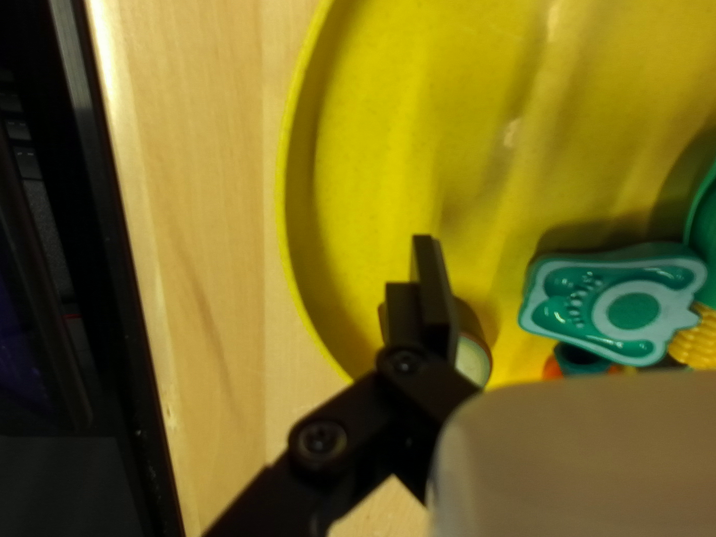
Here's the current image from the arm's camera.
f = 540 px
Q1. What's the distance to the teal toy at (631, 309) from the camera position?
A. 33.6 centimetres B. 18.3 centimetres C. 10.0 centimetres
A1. B. 18.3 centimetres

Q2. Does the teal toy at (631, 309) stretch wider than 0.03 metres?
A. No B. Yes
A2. B. Yes

